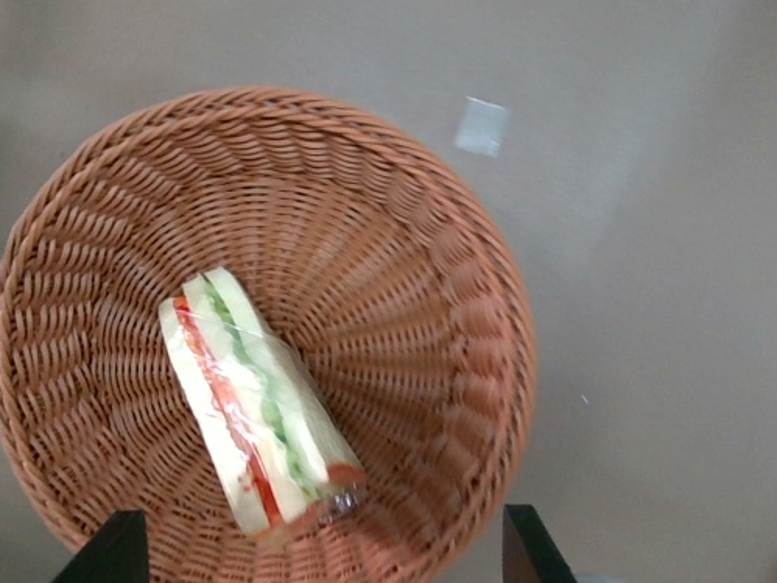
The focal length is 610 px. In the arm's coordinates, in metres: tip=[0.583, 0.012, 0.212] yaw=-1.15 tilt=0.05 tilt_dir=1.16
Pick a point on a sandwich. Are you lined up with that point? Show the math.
Sandwich: pixel (256, 406)
Spot straight below the gripper: (355, 340)
Error right in the picture ≈ -0.043 m
Error up in the picture ≈ -0.015 m
Picture right, in the arm's axes = (cos(yaw), sin(yaw)) = (cos(-1.15), sin(-1.15)) = (0.408, -0.913)
Picture up, in the arm's axes = (-sin(yaw), cos(yaw)) = (0.913, 0.408)
Move = error right × picture right + error up × picture up = -0.043 × (0.408, -0.913) + (-0.015) × (0.913, 0.408) = (-0.031, 0.033) m
Goal = tip + move = (0.583, 0.012) + (-0.031, 0.033) = (0.552, 0.045) m
Distance to move = √((-0.031)² + 0.033²) = 0.045 m
Lined up (within 0.02 m)? 0.045 ≥ 0.02, so no
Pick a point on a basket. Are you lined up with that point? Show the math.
Basket: pixel (475, 268)
Spot straight below the gripper: (355, 340)
Error right in the picture ≈ 0.066 m
Error up in the picture ≈ 0.044 m
Picture right, in the arm's axes = (cos(yaw), sin(yaw)) = (cos(-1.15), sin(-1.15)) = (0.408, -0.913)
Picture up, in the arm's axes = (-sin(yaw), cos(yaw)) = (0.913, 0.408)
Move = error right × picture right + error up × picture up = 0.066 × (0.408, -0.913) + 0.044 × (0.913, 0.408) = (0.067, -0.042) m
Goal = tip + move = (0.583, 0.012) + (0.067, -0.042) = (0.650, -0.030) m
Distance to move = √(0.067² + (-0.042)²) = 0.079 m
Lined up (within 0.02 m)? 0.079 ≥ 0.02, so no
